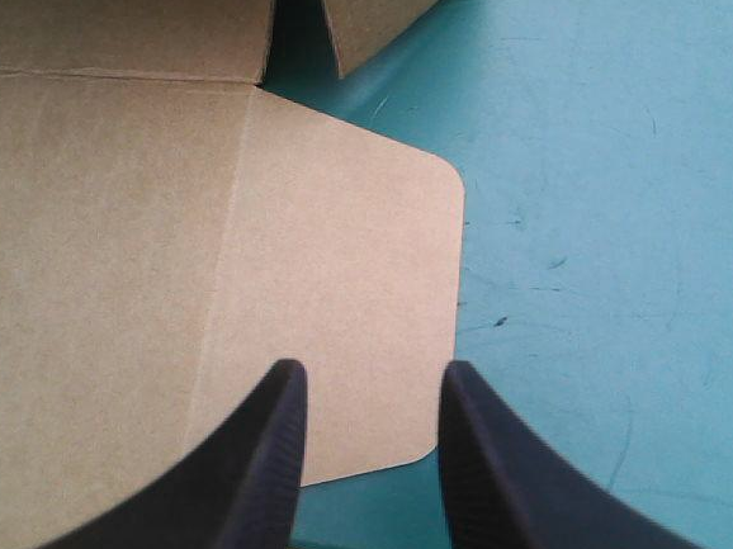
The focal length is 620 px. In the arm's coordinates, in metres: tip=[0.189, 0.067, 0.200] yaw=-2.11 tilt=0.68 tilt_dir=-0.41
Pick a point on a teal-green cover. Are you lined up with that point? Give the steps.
Teal-green cover: at (594, 156)
Going straight down, the gripper lands at: (399, 425)
Offset right in the picture: about 0.081 m
Offset up in the picture: about 0.109 m
Picture right, in the arm's axes = (cos(yaw), sin(yaw)) = (cos(-2.11), sin(-2.11)) = (-0.513, -0.858)
Picture up, in the arm's axes = (-sin(yaw), cos(yaw)) = (0.858, -0.513)
Move = offset right * picture right + offset up * picture up = 0.081 * (-0.513, -0.858) + 0.109 * (0.858, -0.513) = (0.052, -0.125) m
New position = tip + move = (0.189, 0.067) + (0.052, -0.125) = (0.241, -0.058) m
Length of the move = sqrt(0.052^2 + (-0.125)^2) = 0.135 m
Lined up (within 0.02 m)? 0.135 >= 0.02, so no
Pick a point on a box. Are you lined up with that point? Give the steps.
Box: at (86, 218)
Going straight down, the gripper lands at: (399, 425)
Offset right in the picture: about -0.134 m
Offset up in the picture: about 0.084 m
Picture right, in the arm's axes = (cos(yaw), sin(yaw)) = (cos(-2.11), sin(-2.11)) = (-0.513, -0.858)
Picture up, in the arm's axes = (-sin(yaw), cos(yaw)) = (0.858, -0.513)
Move = offset right * picture right + offset up * picture up = -0.134 * (-0.513, -0.858) + 0.084 * (0.858, -0.513) = (0.141, 0.072) m
New position = tip + move = (0.189, 0.067) + (0.141, 0.072) = (0.330, 0.139) m
Length of the move = sqrt(0.141^2 + 0.072^2) = 0.158 m
Lined up (within 0.02 m)? 0.158 >= 0.02, so no
